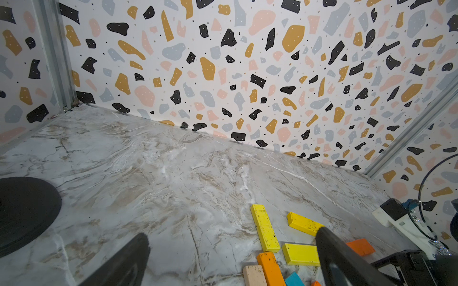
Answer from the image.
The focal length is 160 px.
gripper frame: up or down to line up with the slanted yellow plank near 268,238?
Down.
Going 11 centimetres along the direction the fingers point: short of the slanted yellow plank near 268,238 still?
Yes.
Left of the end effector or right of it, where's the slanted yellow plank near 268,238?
right
